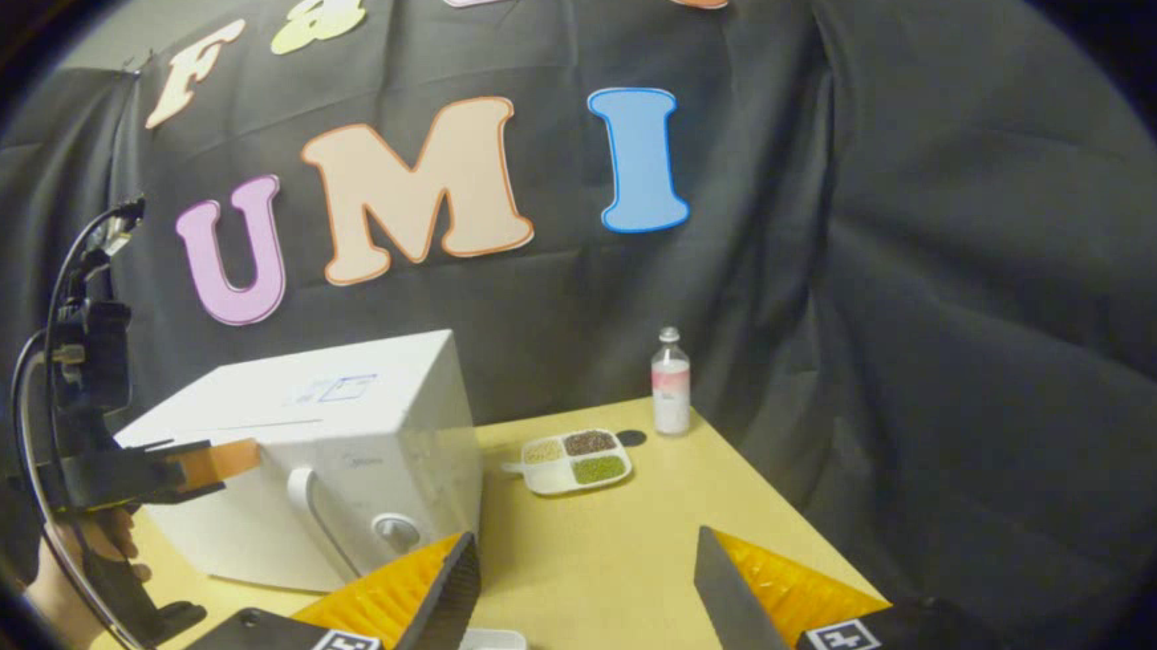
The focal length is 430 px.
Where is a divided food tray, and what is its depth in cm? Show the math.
Pixel: (575, 460)
Opposite edges: (516, 473), (627, 452)
Size in the image = √((627 - 516)² + (473 - 452)²) = 113 px
Physical size ≈ 16.4 cm
Distance from the camera = focal length × physical size / size in the image = 430 × 16.4 / 113 = 62.4 cm
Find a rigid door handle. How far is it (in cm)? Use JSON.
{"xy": [301, 486], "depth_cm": 26.5}
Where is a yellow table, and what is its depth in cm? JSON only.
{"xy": [607, 590], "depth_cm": 37.1}
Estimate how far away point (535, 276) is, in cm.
68.4
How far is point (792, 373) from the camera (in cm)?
84.1
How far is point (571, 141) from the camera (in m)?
0.600
